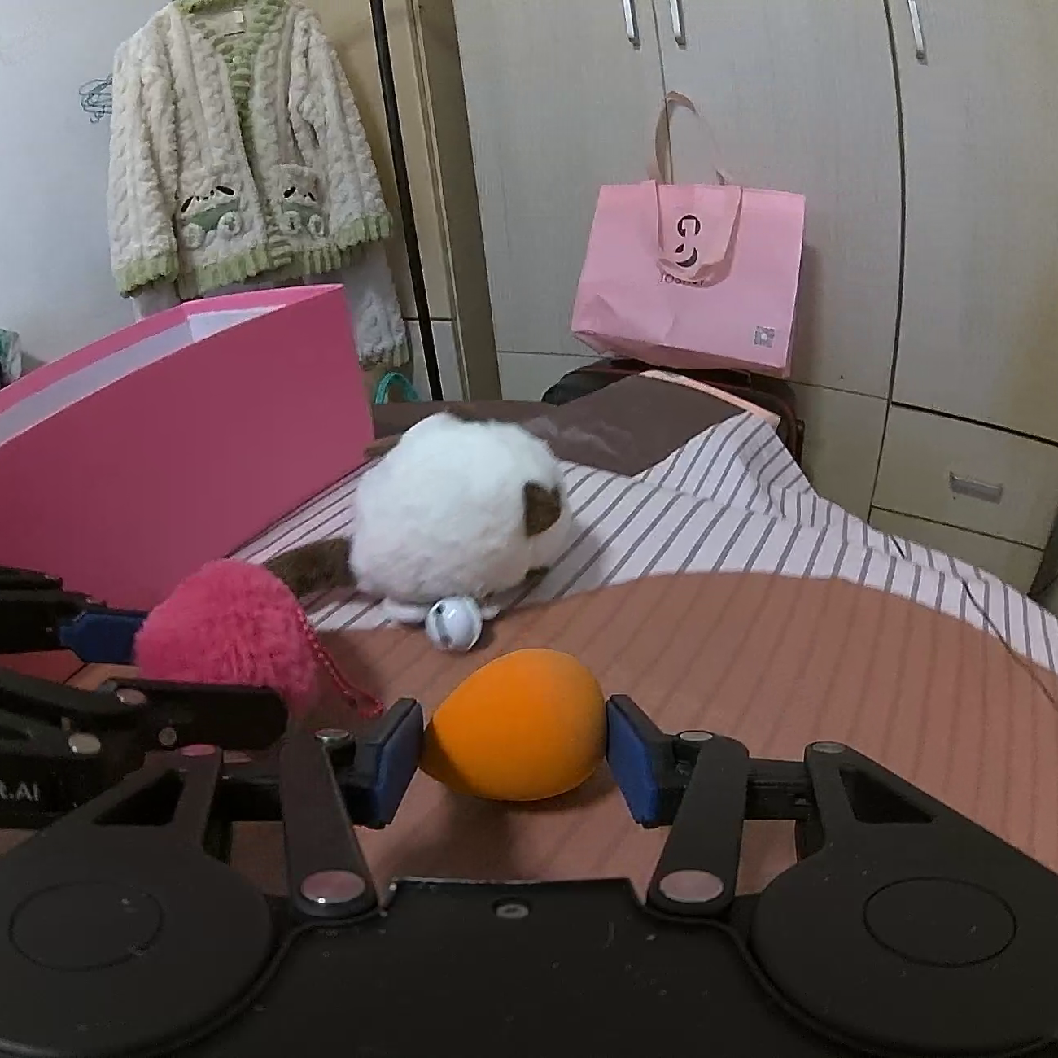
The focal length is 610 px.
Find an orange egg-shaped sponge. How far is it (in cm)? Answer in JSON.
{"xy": [515, 725], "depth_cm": 13.0}
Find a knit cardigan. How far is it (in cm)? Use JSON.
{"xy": [242, 155], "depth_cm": 82.6}
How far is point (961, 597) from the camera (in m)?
0.210
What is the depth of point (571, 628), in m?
0.224
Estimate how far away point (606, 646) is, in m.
0.215
